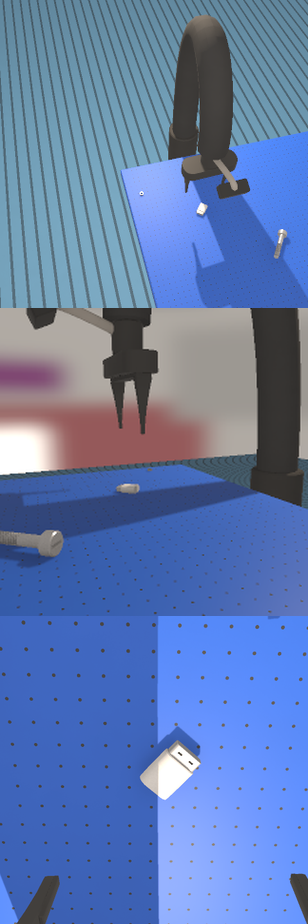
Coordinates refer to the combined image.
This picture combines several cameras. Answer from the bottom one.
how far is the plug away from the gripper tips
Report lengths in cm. 8.7
